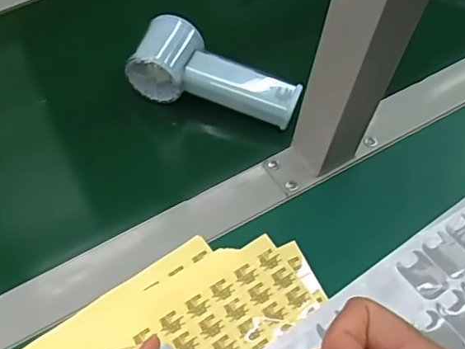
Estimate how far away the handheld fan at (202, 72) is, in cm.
45.1
